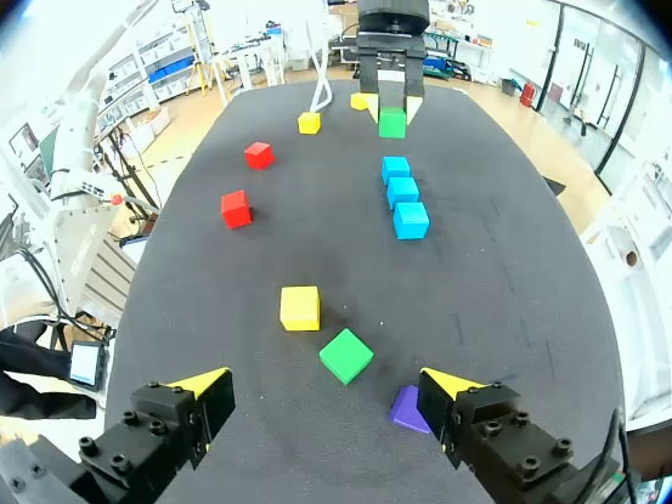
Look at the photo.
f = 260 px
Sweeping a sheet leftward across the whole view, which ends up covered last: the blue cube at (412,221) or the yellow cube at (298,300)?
The yellow cube.
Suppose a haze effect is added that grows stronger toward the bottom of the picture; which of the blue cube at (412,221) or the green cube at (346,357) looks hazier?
The green cube.
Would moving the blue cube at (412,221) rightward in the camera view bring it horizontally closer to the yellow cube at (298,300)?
No.
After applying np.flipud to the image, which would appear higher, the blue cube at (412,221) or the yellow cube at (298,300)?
The yellow cube.
